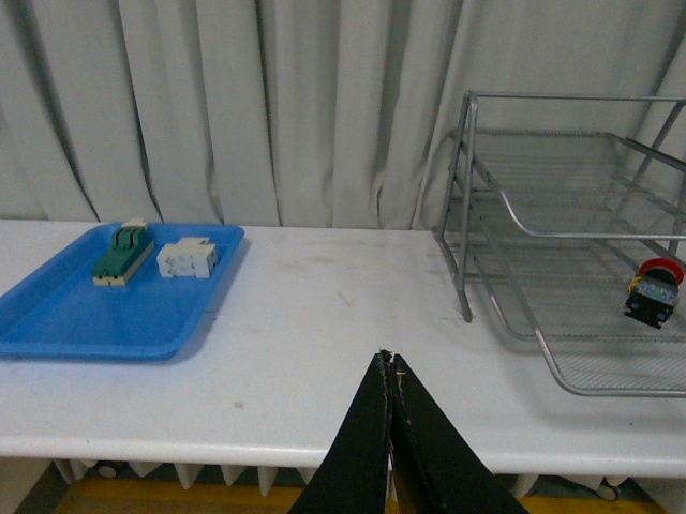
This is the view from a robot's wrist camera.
### What's the z-distance of pixel x=647, y=46 from the camera?
roughly 58 centimetres

### Need to know if pixel x=639, y=288 is further from the camera than pixel x=433, y=122. Return a boolean.
false

### Which one is closer to the lens, pixel x=381, y=238 or pixel x=88, y=447, in this image?
pixel x=88, y=447

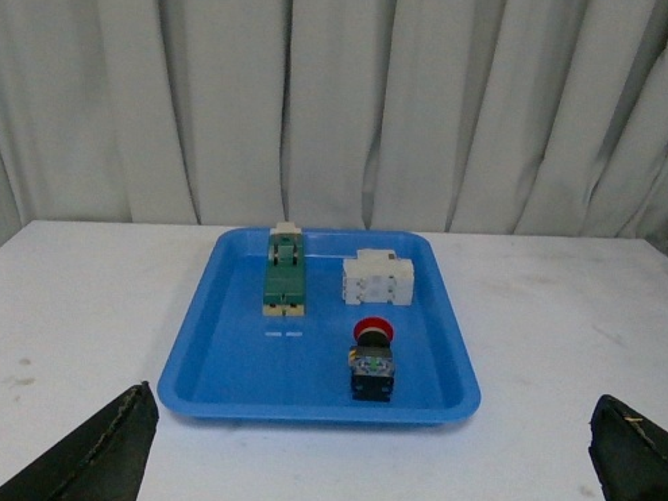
### What's the z-distance of pixel x=344, y=291 from the camera?
roughly 59 centimetres

### Need to know if pixel x=334, y=343 is further from the camera than pixel x=663, y=249. Return a boolean.
false

### Which one is closer to the lens, pixel x=122, y=184 or pixel x=72, y=412, in this image?
pixel x=72, y=412

